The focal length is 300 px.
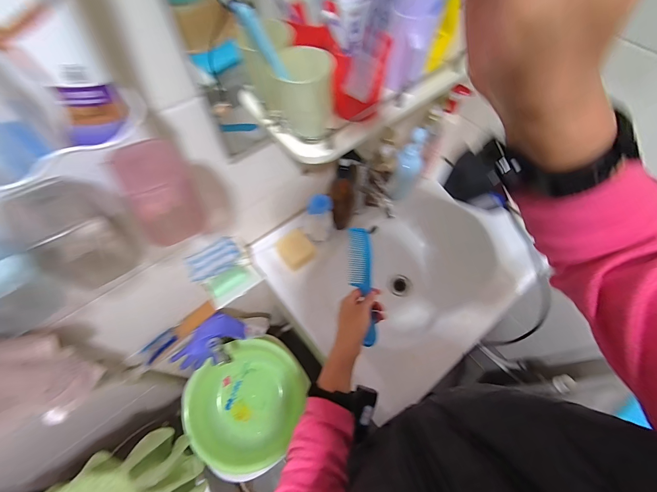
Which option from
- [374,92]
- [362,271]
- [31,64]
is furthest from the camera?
[362,271]

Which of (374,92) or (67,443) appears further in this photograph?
(67,443)

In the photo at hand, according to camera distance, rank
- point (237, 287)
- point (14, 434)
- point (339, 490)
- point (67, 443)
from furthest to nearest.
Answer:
point (67, 443)
point (14, 434)
point (237, 287)
point (339, 490)

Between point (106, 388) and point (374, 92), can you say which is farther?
point (106, 388)

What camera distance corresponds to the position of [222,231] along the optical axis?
598 mm

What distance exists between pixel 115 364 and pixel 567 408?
2.646 ft

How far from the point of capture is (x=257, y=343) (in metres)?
0.899

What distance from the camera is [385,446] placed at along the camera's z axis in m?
0.290

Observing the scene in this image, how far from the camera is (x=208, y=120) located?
409 mm

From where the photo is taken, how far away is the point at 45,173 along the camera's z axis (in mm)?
255

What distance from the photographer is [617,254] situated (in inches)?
8.87

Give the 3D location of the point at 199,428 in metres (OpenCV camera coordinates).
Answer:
(-0.369, 0.520, 0.845)

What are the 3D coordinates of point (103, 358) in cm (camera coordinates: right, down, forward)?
(-47.8, 23.9, 63.0)

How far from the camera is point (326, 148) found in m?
0.448

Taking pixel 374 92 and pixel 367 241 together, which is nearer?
pixel 374 92

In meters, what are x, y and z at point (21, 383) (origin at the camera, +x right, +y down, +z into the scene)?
(-0.453, 0.202, 0.437)

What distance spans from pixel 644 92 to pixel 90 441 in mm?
1601

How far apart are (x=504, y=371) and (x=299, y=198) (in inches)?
44.28

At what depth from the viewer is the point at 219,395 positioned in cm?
91.7

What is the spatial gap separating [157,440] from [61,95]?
0.786m

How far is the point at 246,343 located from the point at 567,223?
86.2 centimetres

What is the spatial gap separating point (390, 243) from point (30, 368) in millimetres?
773

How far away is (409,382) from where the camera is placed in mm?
611
